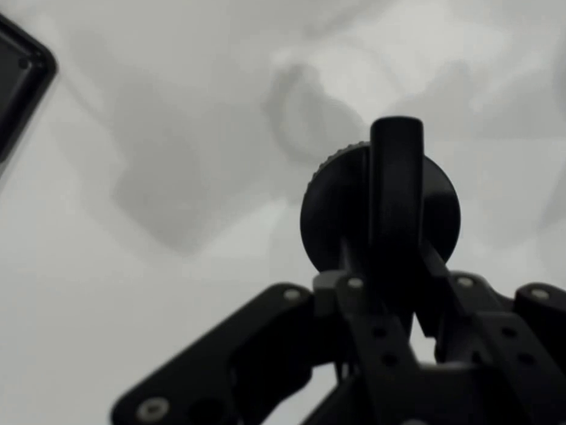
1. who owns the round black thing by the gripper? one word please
unknown
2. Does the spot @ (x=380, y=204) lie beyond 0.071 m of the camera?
yes
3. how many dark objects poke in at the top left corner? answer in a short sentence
there's one dark object in the top left corner.
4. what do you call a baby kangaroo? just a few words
a joey
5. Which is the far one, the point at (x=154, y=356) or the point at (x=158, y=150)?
The point at (x=154, y=356), it's more distant.
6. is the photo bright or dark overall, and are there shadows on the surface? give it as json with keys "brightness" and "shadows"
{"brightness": "bright", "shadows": true}
